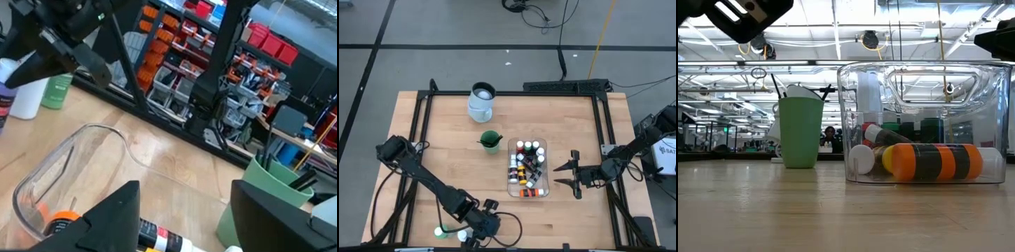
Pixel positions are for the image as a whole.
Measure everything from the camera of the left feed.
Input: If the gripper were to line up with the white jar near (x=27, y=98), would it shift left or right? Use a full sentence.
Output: Relative to the end effector, the white jar near (x=27, y=98) falls on the left.
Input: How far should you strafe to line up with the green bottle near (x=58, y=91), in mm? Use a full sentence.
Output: Seen from the wrist camera, the green bottle near (x=58, y=91) is offset from the fingertips by 183 mm left.
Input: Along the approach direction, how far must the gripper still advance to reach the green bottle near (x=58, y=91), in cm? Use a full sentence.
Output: The remaining forward travel before the fingers are even with the green bottle near (x=58, y=91) is 40.8 cm.
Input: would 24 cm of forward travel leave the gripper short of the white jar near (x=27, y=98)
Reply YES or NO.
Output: YES
